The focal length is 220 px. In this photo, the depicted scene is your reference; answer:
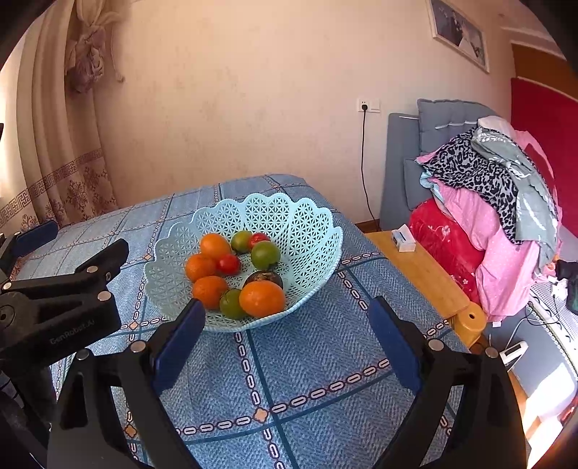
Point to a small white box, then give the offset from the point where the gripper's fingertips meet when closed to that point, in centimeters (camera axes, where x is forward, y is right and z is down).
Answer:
[404, 238], offset (84.1, 56.6, -3.4)

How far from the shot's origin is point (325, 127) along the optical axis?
115.0 cm

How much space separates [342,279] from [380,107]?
4.500 feet

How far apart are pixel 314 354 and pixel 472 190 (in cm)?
114.0

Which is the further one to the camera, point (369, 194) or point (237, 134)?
point (369, 194)

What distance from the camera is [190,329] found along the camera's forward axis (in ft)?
0.295

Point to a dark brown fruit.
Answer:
(264, 278)

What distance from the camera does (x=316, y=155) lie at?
4.024ft

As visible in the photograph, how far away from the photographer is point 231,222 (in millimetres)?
313

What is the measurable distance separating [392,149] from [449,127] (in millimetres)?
465

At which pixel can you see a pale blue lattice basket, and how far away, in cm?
(307, 220), 27.6 cm

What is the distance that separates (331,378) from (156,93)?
1.261m

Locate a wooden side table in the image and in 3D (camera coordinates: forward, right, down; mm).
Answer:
(423, 274), at (826, 592, 159)

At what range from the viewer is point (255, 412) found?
0.431ft

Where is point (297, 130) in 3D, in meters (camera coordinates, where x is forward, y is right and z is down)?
(1.121, 0.059, -0.595)

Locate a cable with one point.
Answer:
(363, 173)

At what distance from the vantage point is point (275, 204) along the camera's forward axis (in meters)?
0.308

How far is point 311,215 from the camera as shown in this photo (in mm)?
274

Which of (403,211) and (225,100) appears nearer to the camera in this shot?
(225,100)

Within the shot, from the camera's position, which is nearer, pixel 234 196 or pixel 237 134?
pixel 234 196

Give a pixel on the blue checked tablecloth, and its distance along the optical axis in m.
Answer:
(307, 361), 0.165 m

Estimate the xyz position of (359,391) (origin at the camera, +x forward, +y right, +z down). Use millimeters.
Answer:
(137, 57, 120)

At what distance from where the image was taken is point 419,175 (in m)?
1.140
